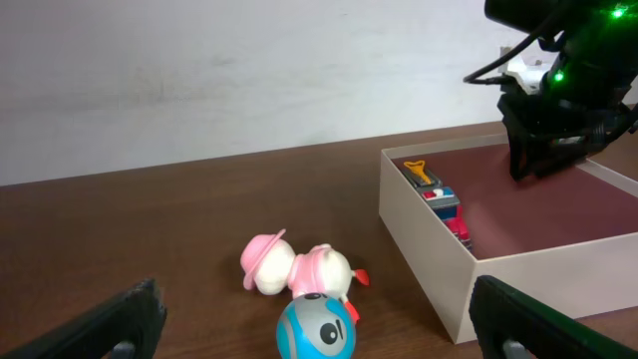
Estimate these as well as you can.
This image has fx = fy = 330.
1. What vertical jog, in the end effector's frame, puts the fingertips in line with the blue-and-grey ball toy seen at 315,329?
You'd move 11.5 centimetres down.
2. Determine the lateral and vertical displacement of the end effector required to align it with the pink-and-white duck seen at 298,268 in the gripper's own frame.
It's 2.0 centimetres left and 13.2 centimetres down in the gripper's frame.
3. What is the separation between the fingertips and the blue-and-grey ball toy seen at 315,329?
Distance is 14.0 centimetres.
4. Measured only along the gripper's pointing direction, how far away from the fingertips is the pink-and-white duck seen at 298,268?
16.1 centimetres in the pointing direction.
